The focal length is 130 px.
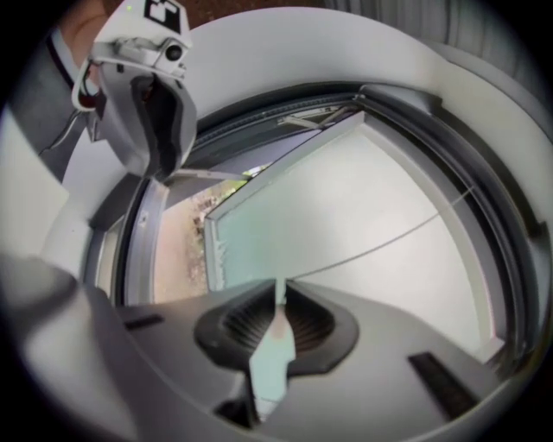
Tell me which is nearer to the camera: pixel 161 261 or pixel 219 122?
pixel 219 122

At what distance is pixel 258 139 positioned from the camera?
1.242 ft

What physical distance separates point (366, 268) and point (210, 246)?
0.55 m

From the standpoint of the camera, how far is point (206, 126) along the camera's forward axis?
29.5 cm

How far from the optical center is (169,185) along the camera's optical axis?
40.2 centimetres

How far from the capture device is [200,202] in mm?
1962

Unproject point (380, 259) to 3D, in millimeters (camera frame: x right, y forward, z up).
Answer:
(228, 242, -94)

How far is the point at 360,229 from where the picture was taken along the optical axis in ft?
0.94

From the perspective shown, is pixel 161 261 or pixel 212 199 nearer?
pixel 161 261

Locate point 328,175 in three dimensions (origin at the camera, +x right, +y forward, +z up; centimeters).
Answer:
(15.0, 37.3, 13.0)

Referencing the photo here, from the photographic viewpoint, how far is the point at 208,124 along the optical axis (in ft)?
0.97

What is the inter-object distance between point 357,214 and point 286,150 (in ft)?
1.10

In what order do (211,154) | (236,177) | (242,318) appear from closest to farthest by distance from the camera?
(242,318)
(211,154)
(236,177)

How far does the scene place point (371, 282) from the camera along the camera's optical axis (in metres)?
0.24

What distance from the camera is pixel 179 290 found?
110.0 centimetres

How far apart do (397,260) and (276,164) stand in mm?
452

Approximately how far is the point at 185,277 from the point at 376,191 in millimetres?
1797

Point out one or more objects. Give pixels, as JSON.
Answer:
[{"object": "blind", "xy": [278, 303]}]
